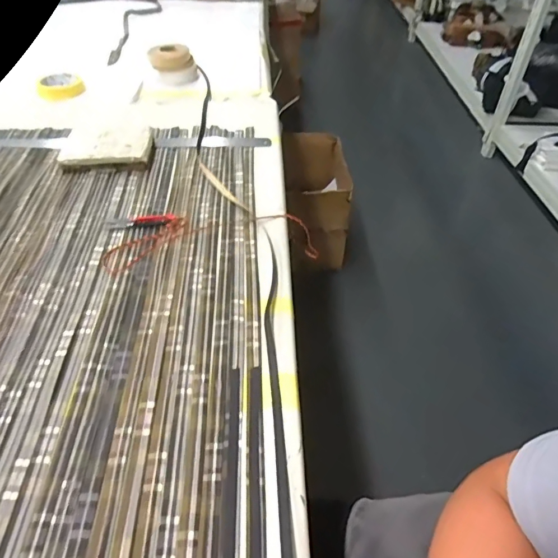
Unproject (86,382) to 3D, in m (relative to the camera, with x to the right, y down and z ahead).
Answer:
(-0.194, 0.104, 0.443)

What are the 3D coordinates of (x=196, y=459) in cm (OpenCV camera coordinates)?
(-7.2, 15.9, 38.8)

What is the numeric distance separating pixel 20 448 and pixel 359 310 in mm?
1356

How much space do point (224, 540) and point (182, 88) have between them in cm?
93.9

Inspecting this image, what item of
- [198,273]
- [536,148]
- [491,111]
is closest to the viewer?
[198,273]

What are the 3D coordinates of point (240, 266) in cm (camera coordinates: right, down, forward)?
(-4.9, -1.6, 56.3)

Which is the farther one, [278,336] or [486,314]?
[486,314]

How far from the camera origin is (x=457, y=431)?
1529 millimetres

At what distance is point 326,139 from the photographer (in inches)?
67.35

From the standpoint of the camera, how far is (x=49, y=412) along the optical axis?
0.420m

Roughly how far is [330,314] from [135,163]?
1026mm

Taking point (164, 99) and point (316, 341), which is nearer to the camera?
point (164, 99)

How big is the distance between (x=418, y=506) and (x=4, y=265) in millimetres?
599

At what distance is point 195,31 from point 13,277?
1010mm

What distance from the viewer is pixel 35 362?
1.506 feet

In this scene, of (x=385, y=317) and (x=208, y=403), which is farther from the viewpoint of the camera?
(x=385, y=317)

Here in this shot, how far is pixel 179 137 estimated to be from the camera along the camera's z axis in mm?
800

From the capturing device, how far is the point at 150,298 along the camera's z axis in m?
0.525

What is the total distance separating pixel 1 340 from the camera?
483mm

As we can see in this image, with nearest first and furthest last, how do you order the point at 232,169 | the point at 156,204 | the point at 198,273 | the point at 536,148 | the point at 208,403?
the point at 208,403 → the point at 198,273 → the point at 156,204 → the point at 232,169 → the point at 536,148

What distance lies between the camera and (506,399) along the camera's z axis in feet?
5.208

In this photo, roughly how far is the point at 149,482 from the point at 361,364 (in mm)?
1293

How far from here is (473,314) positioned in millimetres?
1763
